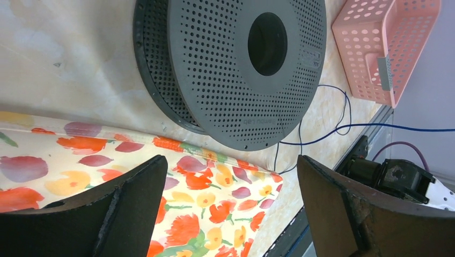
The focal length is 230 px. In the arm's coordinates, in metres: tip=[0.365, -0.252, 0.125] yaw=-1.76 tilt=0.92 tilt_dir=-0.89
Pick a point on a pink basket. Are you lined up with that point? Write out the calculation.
Pink basket: pixel (381, 28)
Going straight down, the gripper lands at: (160, 130)
Offset right in the picture ≈ 0.300 m
Offset up in the picture ≈ 0.122 m
Picture right, in the arm's axes = (cos(yaw), sin(yaw)) = (cos(-1.76), sin(-1.76)) = (-0.188, -0.982)
Picture up, in the arm's axes = (-sin(yaw), cos(yaw)) = (0.982, -0.188)
Move = offset right × picture right + offset up × picture up = 0.300 × (-0.188, -0.982) + 0.122 × (0.982, -0.188) = (0.063, -0.318) m
Goal = tip + move = (0.365, -0.252) + (0.063, -0.318) = (0.428, -0.570) m
Length of the move = √(0.063² + (-0.318)²) = 0.324 m
Lined up (within 0.02 m)? 0.324 ≥ 0.02, so no
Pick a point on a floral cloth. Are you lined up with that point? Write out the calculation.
Floral cloth: pixel (62, 155)
Going straight down, the gripper lands at: (160, 130)
Offset right in the picture ≈ -0.083 m
Offset up in the picture ≈ -0.004 m
Picture right, in the arm's axes = (cos(yaw), sin(yaw)) = (cos(-1.76), sin(-1.76)) = (-0.188, -0.982)
Picture up, in the arm's axes = (-sin(yaw), cos(yaw)) = (0.982, -0.188)
Move = offset right × picture right + offset up × picture up = -0.083 × (-0.188, -0.982) + (-0.004) × (0.982, -0.188) = (0.012, 0.082) m
Goal = tip + move = (0.365, -0.252) + (0.012, 0.082) = (0.377, -0.170) m
Length of the move = √(0.012² + 0.082²) = 0.083 m
Lined up (within 0.02 m)? 0.083 ≥ 0.02, so no
